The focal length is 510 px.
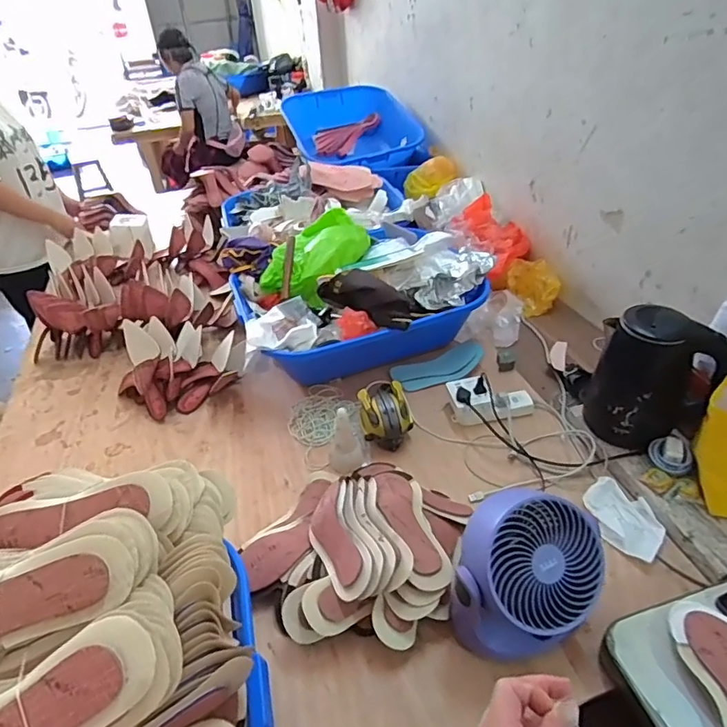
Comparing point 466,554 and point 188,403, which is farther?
point 188,403

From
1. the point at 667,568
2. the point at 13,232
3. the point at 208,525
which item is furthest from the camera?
the point at 13,232

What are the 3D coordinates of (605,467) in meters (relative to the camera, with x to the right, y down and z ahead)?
(0.466, 0.201, 0.991)

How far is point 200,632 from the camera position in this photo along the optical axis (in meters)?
0.54

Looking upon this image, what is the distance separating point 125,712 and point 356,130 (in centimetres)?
231.3

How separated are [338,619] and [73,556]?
39.3cm

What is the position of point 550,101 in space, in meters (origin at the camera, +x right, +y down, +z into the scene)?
(0.489, -0.685, 1.343)

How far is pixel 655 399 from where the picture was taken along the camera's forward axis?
3.069 feet

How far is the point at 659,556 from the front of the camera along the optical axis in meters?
0.86

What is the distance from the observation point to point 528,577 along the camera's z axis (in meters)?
0.67

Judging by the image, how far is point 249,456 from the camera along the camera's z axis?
3.635 feet

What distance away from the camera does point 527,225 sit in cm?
160.1

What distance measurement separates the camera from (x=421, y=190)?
1.92 meters

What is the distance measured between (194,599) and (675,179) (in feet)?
3.73

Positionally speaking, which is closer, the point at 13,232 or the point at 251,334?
the point at 251,334

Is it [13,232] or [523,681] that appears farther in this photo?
[13,232]

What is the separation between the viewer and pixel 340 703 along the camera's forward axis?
724 millimetres

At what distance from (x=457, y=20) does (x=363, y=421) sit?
1.41 meters

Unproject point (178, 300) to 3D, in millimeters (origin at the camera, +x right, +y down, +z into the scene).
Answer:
(-492, -167, 1365)

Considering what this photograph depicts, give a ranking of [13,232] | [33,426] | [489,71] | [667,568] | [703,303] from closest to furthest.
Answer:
[667,568] < [703,303] < [33,426] < [489,71] < [13,232]

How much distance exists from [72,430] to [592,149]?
1.40m

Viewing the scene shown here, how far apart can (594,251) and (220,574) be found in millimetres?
1176

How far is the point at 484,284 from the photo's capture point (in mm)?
1247
